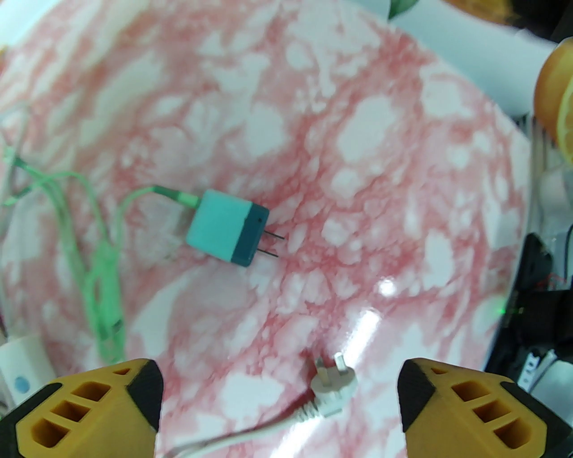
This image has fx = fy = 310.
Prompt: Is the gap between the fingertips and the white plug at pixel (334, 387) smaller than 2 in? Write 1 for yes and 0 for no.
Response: 0

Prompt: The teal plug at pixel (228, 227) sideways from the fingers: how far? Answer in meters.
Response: Roughly 0.021 m to the left.

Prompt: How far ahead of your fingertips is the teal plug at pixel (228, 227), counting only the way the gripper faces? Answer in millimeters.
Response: 108 mm ahead.

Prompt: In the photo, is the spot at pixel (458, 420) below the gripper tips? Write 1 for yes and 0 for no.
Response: 1.

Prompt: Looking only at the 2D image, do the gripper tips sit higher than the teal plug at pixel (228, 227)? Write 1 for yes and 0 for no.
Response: 0.

